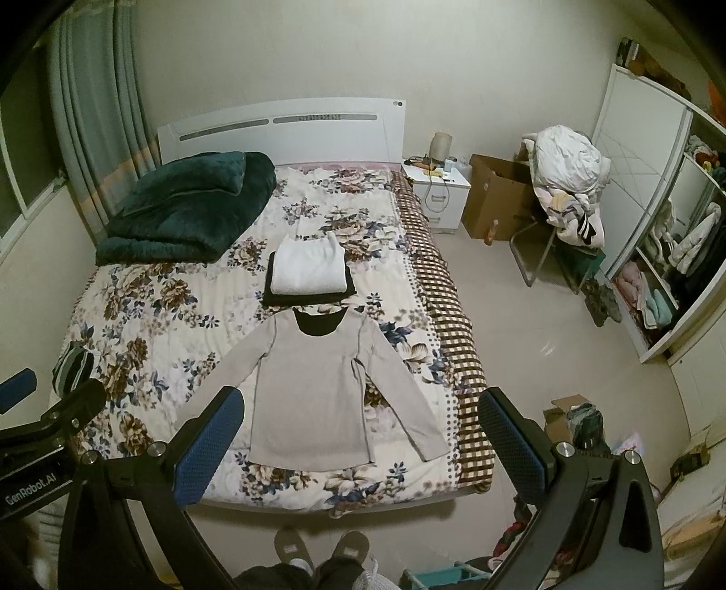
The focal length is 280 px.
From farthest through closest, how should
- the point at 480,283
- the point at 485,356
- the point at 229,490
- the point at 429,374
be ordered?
the point at 480,283 → the point at 485,356 → the point at 429,374 → the point at 229,490

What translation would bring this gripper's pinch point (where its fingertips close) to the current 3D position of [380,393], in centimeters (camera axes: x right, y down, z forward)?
(5.7, 20.1, 60.8)

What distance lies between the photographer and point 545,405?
1.186 meters

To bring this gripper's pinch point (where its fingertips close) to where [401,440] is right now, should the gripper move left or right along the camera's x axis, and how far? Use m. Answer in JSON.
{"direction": "right", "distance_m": 0.110}

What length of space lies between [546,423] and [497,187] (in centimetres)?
151.1

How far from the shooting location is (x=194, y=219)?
100.3cm

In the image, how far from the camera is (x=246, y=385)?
2.417 ft

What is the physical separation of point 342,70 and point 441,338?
5.615 feet

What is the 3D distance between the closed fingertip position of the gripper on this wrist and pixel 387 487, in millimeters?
632

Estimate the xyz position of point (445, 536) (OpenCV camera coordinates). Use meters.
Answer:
(0.346, 0.920, 0.794)

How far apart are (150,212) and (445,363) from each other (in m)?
1.443

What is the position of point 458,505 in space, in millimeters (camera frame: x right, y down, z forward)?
(413, 821, 883)

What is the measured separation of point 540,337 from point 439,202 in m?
1.122

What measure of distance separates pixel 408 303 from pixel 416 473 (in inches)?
21.60

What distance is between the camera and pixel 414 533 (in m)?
0.811

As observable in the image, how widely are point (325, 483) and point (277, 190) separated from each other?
1432 millimetres

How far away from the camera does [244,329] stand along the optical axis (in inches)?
33.87

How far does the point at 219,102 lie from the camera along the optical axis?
135.2 cm

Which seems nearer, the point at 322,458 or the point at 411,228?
the point at 322,458

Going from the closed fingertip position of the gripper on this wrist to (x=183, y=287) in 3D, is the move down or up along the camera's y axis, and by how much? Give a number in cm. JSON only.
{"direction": "up", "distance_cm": 11.4}

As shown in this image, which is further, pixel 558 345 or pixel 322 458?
pixel 558 345

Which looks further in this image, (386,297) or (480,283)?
(480,283)

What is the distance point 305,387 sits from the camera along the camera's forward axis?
2.440 feet

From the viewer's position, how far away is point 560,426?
0.967 m

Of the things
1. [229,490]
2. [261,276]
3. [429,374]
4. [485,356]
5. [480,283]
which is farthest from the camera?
[480,283]

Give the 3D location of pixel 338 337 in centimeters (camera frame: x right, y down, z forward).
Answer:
(-6.3, 9.4, 85.4)

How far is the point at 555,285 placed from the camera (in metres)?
1.776
